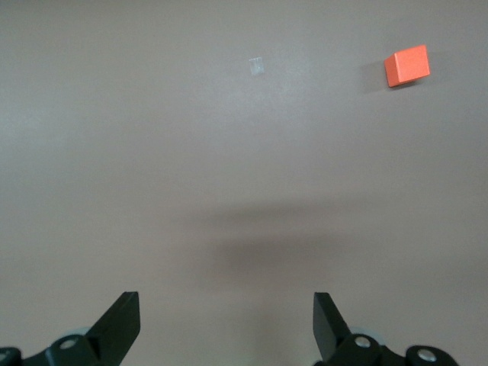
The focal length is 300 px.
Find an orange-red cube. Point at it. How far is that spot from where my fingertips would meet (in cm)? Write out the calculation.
Where the fingertips would meet: pixel (227, 298), depth ≈ 16.4 cm
Orange-red cube: pixel (407, 65), depth ≈ 48.1 cm
Forward = object depth − fingertip depth = 48.1 − 16.4 = 31.7 cm
Right of the fingertips ≈ 27.5 cm
Down from the fingertips ≈ -26.1 cm
Total distance = √(forward² + right² + down²) = √(31.7² + 27.5² + (-26.1)²) = 49.4 cm
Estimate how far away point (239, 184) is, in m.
0.585
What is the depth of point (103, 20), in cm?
55.9
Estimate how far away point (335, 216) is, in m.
0.577
